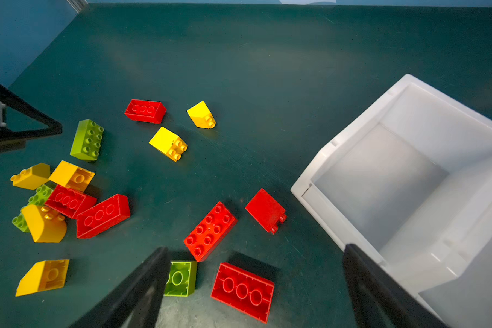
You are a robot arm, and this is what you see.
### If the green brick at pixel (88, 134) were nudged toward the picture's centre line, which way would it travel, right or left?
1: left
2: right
2

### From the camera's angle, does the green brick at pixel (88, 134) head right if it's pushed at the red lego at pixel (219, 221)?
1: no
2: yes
2

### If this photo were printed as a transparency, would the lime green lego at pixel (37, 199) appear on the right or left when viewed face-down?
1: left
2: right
2

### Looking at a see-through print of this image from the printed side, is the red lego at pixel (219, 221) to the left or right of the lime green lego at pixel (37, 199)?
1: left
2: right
2

